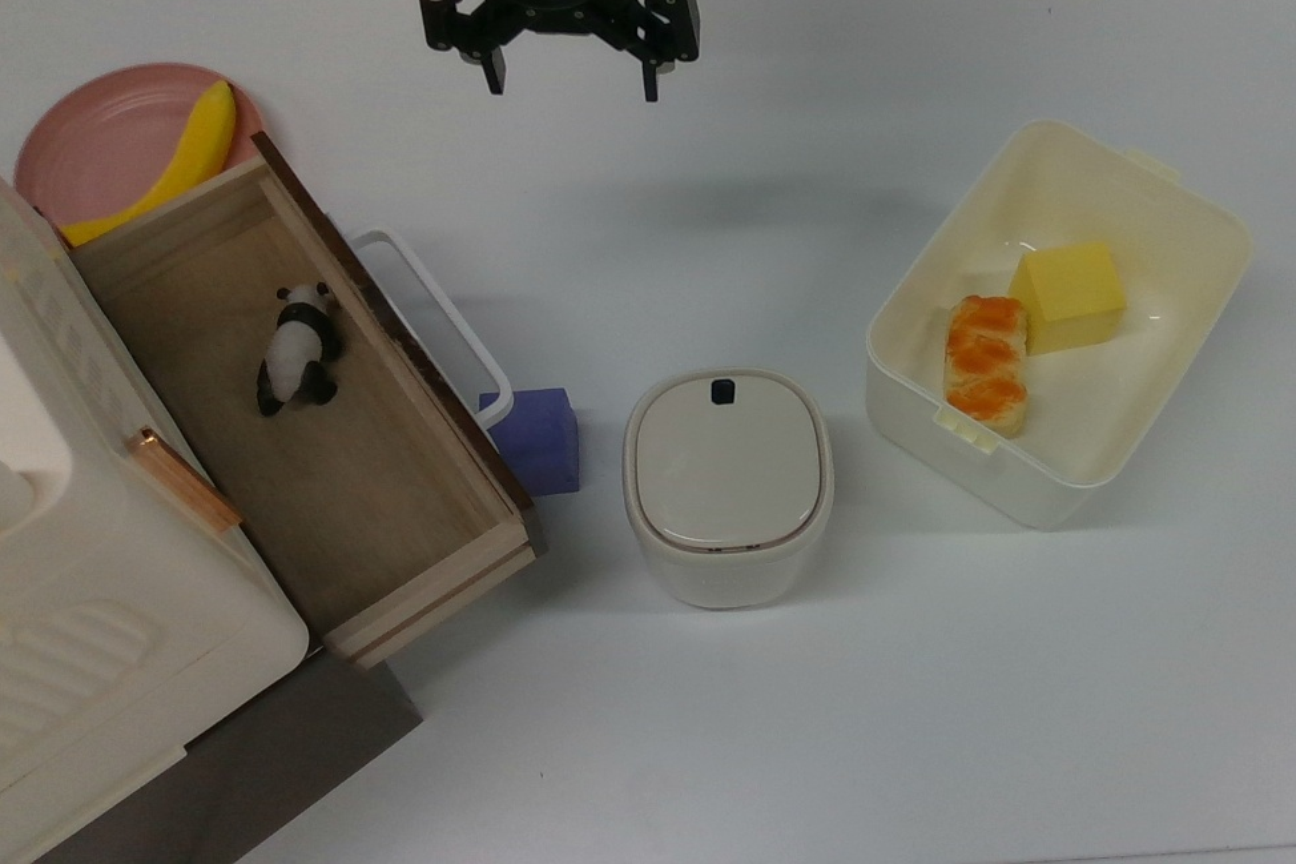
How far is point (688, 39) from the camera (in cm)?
65.6
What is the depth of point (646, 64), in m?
0.678
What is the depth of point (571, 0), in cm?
59.3
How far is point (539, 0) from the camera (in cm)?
58.9
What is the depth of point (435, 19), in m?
0.645
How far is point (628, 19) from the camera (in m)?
0.655
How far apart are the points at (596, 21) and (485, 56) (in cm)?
8.5
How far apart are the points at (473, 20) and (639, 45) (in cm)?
9.6
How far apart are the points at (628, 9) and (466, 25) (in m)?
0.093
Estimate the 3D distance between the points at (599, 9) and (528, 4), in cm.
5.3
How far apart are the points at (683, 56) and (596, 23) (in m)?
0.055
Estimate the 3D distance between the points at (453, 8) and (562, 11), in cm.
7.3
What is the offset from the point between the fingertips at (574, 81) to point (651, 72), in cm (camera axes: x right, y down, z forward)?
4.9, 0.0, -2.3
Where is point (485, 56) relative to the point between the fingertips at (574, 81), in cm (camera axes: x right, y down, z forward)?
-4.4, -0.5, -3.9
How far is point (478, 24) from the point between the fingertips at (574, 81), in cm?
6.9
